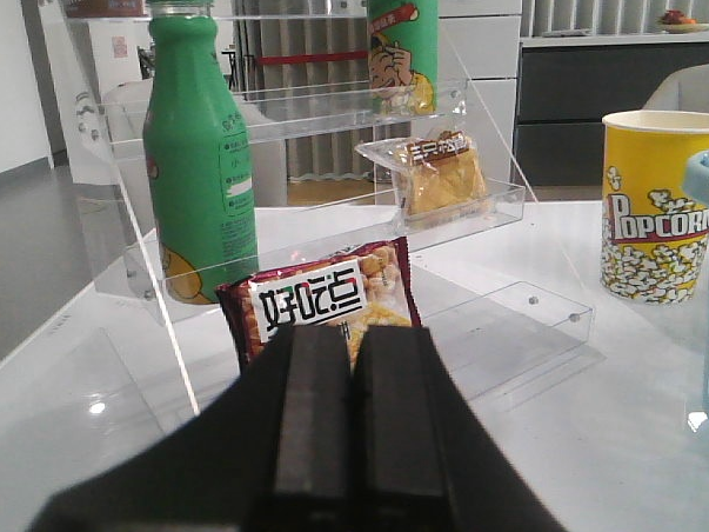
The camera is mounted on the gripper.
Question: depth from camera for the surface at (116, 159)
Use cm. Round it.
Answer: 39

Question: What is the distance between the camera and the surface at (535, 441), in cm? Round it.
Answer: 40

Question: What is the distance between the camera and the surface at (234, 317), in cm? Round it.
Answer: 35

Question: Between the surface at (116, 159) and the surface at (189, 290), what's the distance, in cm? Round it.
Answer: 11

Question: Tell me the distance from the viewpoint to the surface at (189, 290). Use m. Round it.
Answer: 0.38

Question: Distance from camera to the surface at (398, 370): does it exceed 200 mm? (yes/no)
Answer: no

